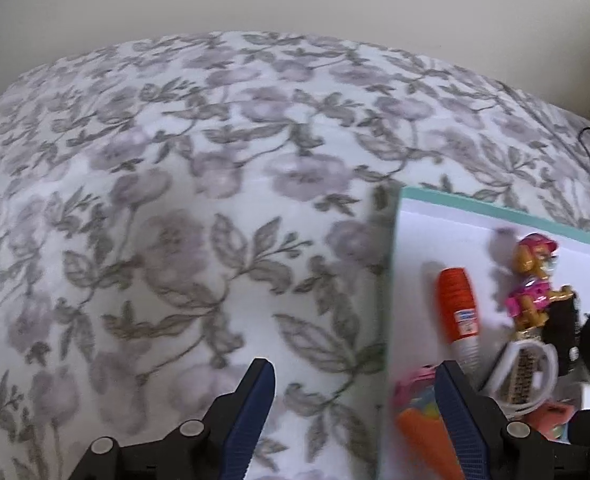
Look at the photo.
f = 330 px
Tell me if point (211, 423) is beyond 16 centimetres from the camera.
Nope.
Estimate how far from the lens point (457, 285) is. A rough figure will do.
Point (457, 285) has a depth from the camera of 20 centimetres.
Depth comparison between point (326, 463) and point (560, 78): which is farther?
Measured from the camera, the farther of point (326, 463) and point (560, 78) is point (560, 78).
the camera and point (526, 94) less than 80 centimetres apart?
Yep.
